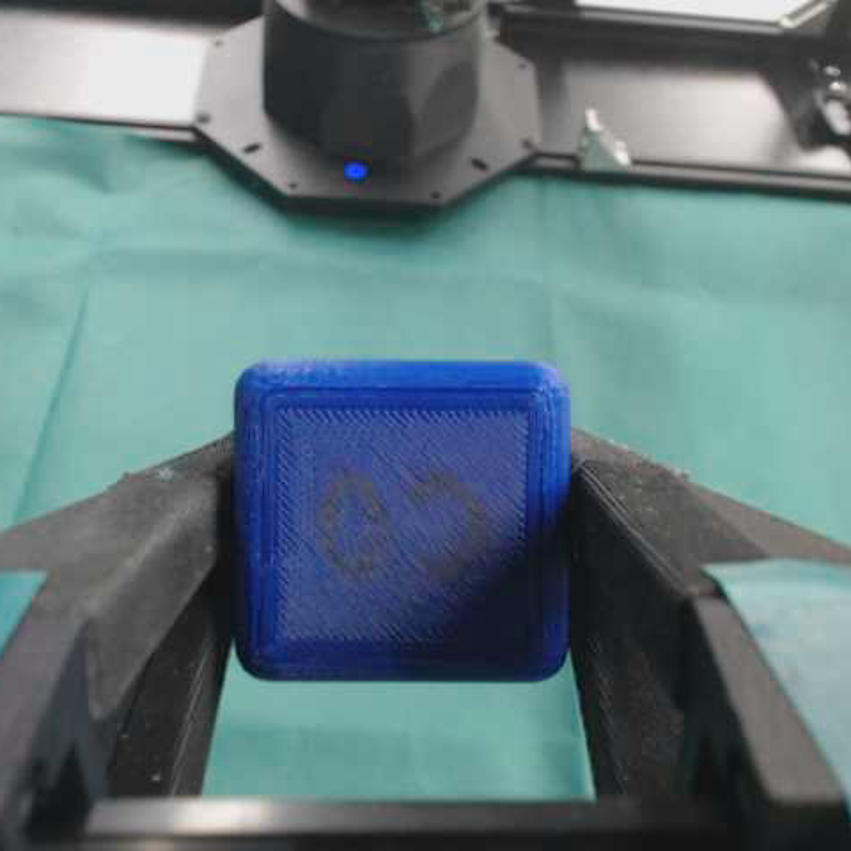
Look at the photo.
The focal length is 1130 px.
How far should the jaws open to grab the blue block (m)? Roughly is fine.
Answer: 0.04 m
